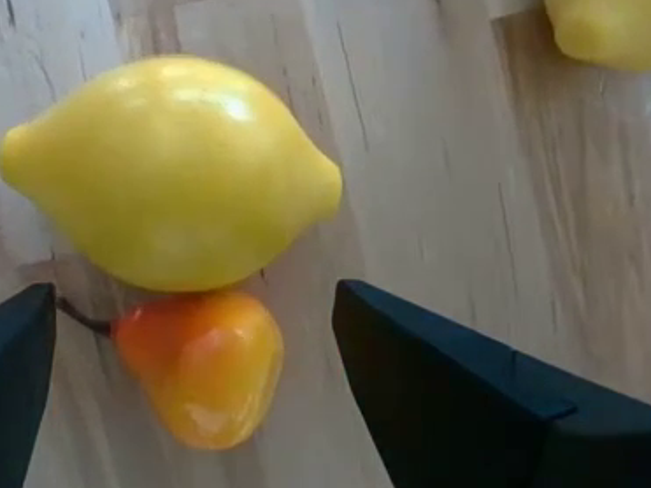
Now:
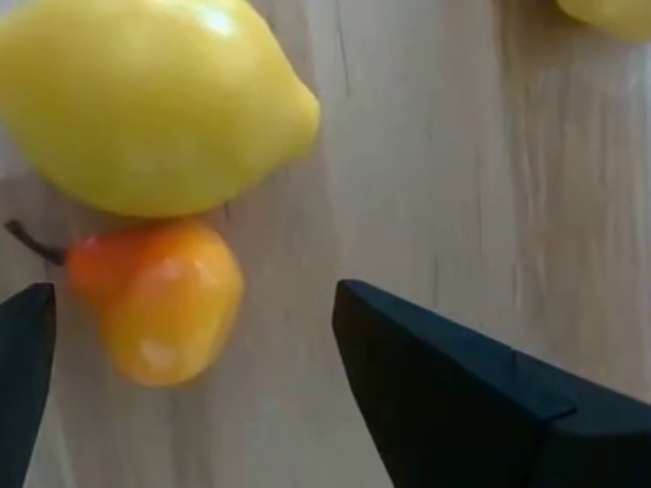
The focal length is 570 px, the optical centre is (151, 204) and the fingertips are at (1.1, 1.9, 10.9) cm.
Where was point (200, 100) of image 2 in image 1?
[227, 182]
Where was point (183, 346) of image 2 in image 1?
[232, 410]
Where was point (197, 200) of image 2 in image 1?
[233, 272]
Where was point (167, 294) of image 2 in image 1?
[214, 359]
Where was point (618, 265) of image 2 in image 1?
out of view
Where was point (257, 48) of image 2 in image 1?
[274, 127]
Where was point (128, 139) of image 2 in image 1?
[165, 223]
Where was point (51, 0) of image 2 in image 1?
[82, 103]
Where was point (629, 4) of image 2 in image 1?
[628, 44]
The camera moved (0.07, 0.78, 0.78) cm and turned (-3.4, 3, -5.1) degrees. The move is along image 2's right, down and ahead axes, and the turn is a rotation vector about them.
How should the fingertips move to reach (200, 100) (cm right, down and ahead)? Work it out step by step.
Match in image 1: (227, 182)
Lens distortion: small
With the camera's turn undone = (227, 182) rotated by (3.4, -3, 5.1) degrees = (200, 154)
Parallax in y = 154 - 100 = 54 px
Pixels from centre = 154 - 204 = -50 px
Depth = (focal length × move down - pixels from centre × move ahead) / parallax = (570 × 0.78 - (-50) × 0.78) / 54 = (444.6 - (-39)) / 54 = 483.6 / 54 = 9.0 cm
Right of the camera = (x - centre x) × depth / focal length = (200 - 151) × 9.0 / 570 = 0.8 cm
Down from the camera = (y - centre y) × depth / focal length = (100 - 204) × 9.0 / 570 = -1.6 cm
From the fingertips = (right, down, depth) - fingertips = (0.8, -1.6, 9.0) - (1.1, 1.9, 10.9) = (-0.3, -3.5, -1.9) cm
If I closed now, would that point be between the fingertips? no
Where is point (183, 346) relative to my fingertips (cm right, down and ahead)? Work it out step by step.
Match in image 1: (232, 410)
Lens distortion: small
With the camera's turn undone = (232, 410) rotated by (3.4, -3, 5.1) degrees = (184, 376)
Parallax in y = 376 - 346 = 30 px
Pixels from centre = 376 - 204 = 172 px
Depth = (focal length × move down - pixels from centre × move ahead) / parallax = (570 × 0.78 - 172 × 0.78) / 30 = (444.6 - 134.16) / 30 = 310.44 / 30 = 10.3 cm
Right of the camera = (x - centre x) × depth / focal length = (183 - 151) × 10.3 / 570 = 0.6 cm
Down from the camera = (y - centre y) × depth / focal length = (346 - 204) × 10.3 / 570 = 2.6 cm
From the fingertips = (right, down, depth) - fingertips = (0.6, 2.6, 10.3) - (1.1, 1.9, 10.9) = (-0.5, 0.7, -0.6) cm
If I closed now, would that point be between the fingertips? yes
